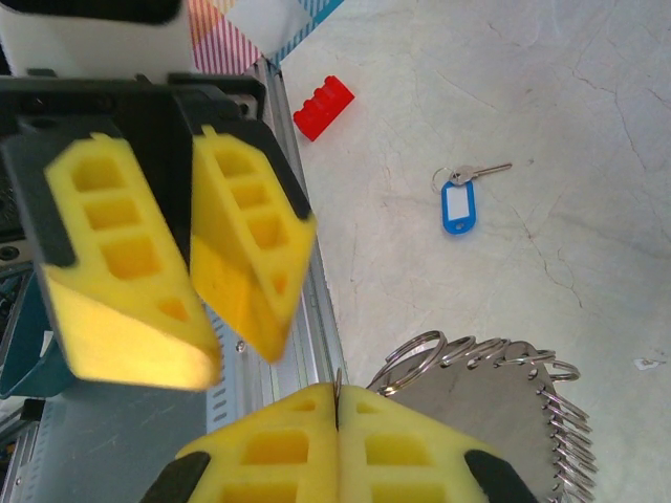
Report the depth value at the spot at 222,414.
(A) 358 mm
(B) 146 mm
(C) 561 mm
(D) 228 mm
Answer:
A
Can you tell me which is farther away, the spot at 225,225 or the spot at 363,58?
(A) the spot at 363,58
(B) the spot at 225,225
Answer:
A
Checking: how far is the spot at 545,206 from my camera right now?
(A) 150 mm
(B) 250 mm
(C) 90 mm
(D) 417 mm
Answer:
B
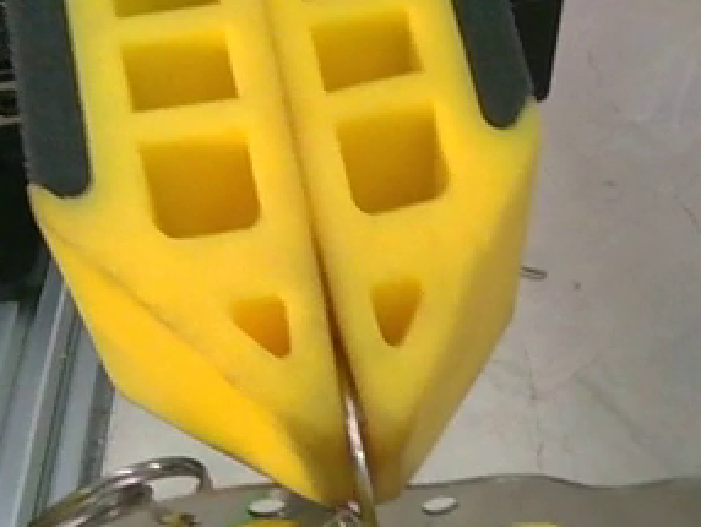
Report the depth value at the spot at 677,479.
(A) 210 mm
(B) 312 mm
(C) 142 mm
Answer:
B
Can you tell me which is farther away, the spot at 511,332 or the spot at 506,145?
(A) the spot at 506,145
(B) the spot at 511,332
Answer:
B
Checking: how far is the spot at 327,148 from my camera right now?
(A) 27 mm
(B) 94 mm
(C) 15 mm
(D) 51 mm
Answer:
B
